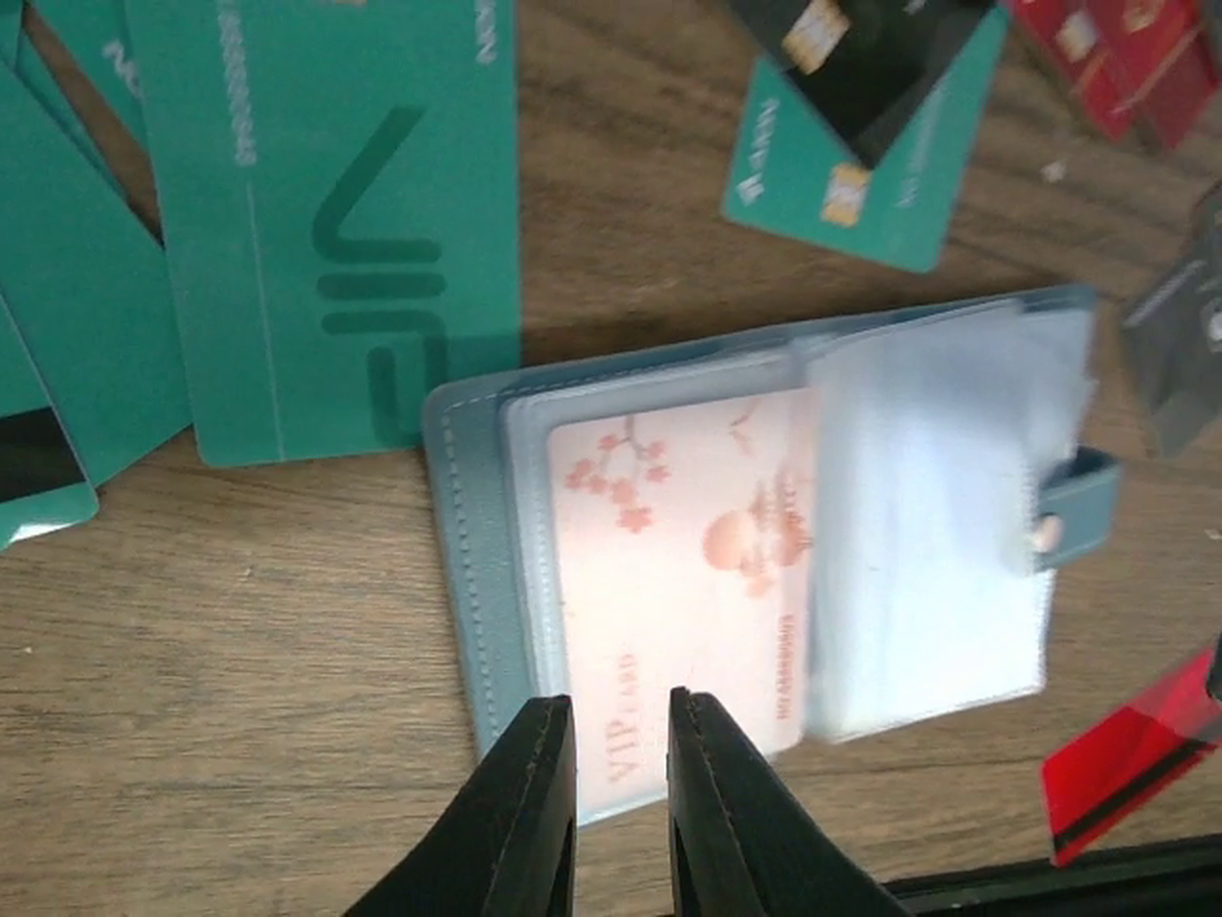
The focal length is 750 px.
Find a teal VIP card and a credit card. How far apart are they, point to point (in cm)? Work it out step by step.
Teal VIP card: at (333, 142), depth ≈ 11.5 cm
Credit card: at (83, 268), depth ≈ 10.8 cm
Difference in the image plane ≈ 4.0 cm
Depth difference = 11.5 - 10.8 = 0.7 cm
Distance = sqrt(difference in the image plane^2 + depth difference^2) = sqrt(4.0^2 + 0.7^2) = 4.1 cm
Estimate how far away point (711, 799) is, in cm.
6.5
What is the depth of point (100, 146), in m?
0.105
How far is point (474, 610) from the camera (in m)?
0.138
